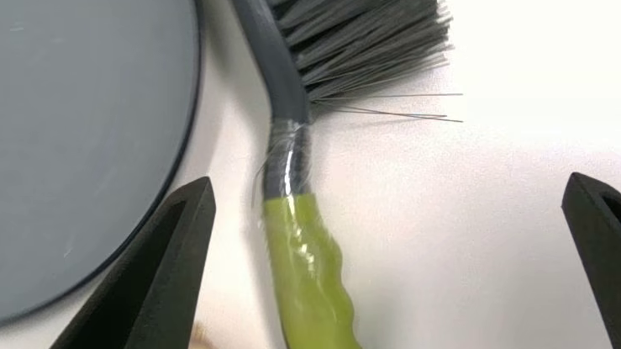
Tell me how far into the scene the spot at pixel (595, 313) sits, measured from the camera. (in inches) approx. 8.4 inches
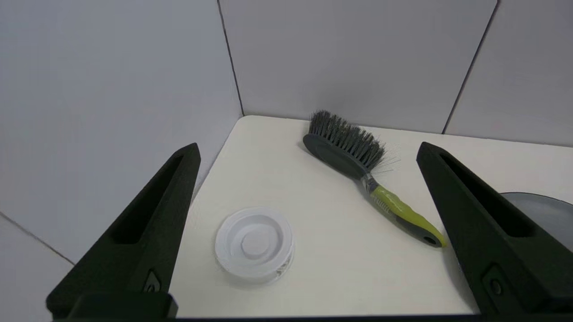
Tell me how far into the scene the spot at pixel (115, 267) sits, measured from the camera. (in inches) approx. 2.6 inches
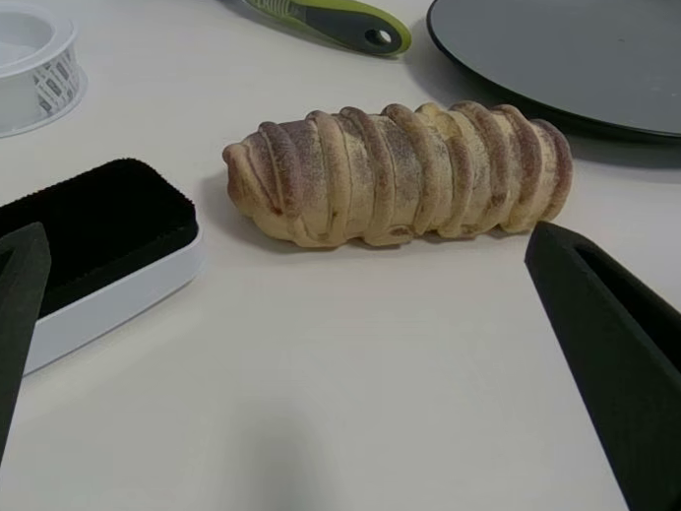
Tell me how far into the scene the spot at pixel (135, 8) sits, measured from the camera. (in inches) approx. 17.9 inches
